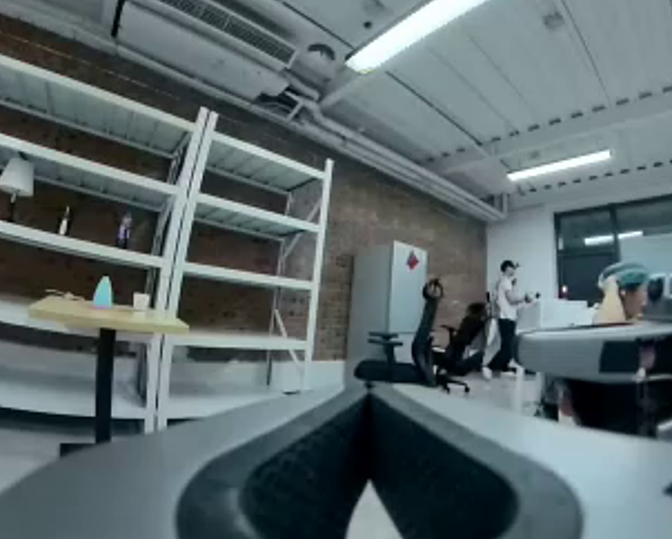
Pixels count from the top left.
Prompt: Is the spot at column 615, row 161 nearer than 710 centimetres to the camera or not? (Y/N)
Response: Y.

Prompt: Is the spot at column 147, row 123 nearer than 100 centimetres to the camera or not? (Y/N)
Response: N.

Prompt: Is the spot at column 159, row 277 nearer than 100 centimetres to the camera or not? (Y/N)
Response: N.

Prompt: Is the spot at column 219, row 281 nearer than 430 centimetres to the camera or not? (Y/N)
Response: Y.

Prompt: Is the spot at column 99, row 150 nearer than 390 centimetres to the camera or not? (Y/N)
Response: Y.

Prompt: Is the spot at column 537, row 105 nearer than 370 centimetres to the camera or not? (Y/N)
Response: Y.

